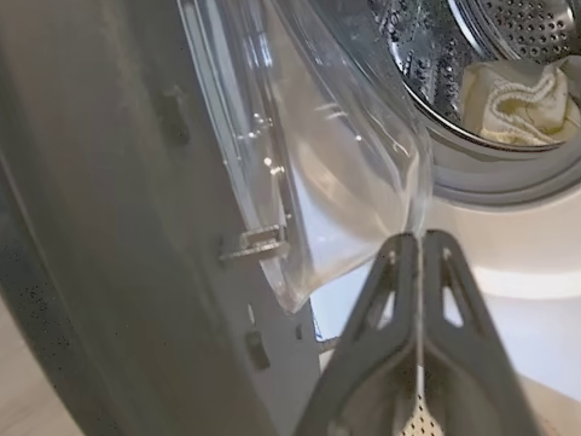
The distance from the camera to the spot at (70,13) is 5.4 inches.
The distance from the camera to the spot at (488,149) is 19.5 inches.
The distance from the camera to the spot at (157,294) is 6.3 inches.
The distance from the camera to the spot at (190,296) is 6.5 inches.
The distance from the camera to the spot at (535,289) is 17.8 inches.
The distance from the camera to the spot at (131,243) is 6.0 inches.
